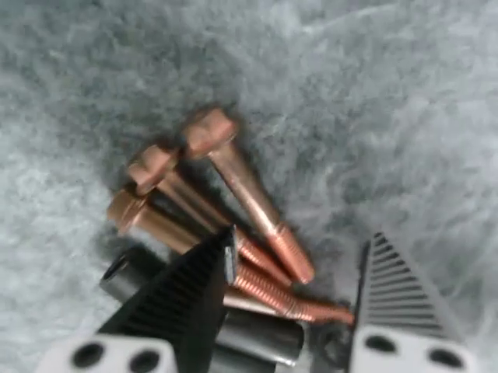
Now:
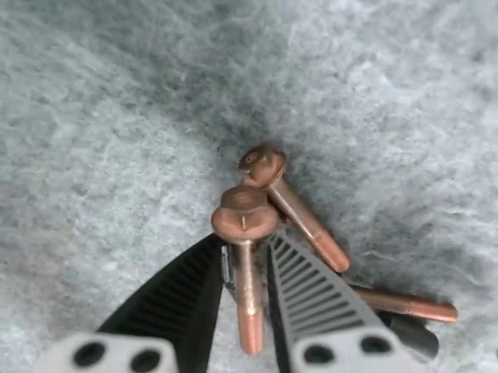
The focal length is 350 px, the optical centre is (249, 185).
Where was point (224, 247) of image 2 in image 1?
moved
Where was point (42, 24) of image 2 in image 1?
out of view
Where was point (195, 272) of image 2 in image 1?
on the gripper
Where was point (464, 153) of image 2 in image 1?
[284, 81]
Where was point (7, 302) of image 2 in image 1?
out of view
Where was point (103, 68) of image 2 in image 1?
out of view
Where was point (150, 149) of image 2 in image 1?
out of view
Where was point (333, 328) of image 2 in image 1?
on the gripper
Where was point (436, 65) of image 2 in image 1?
out of view
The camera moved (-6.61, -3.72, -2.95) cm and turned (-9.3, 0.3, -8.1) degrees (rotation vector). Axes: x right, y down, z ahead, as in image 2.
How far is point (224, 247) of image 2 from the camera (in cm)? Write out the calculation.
In image 1: it moved, so can't triangulate
Depth by eye ≈ 12.1 cm
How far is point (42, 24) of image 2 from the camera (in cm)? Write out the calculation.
In image 1: out of view, so can't triangulate
Depth by eye ≈ 12.6 cm
